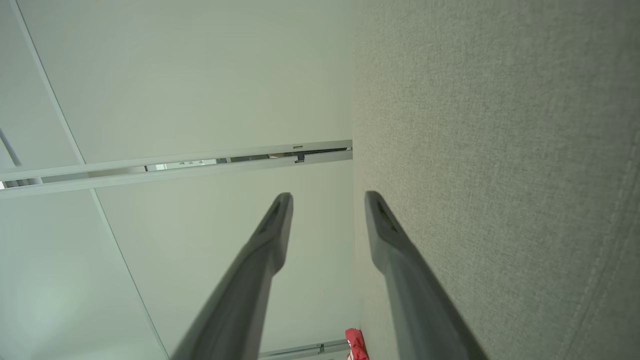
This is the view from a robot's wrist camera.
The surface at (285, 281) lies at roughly 1.11 meters from the camera.
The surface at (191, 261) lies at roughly 1.02 meters from the camera.
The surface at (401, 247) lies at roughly 0.08 meters from the camera.
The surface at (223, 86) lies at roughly 0.82 meters from the camera.
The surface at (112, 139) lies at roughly 0.84 meters from the camera.
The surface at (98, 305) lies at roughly 1.02 meters from the camera.
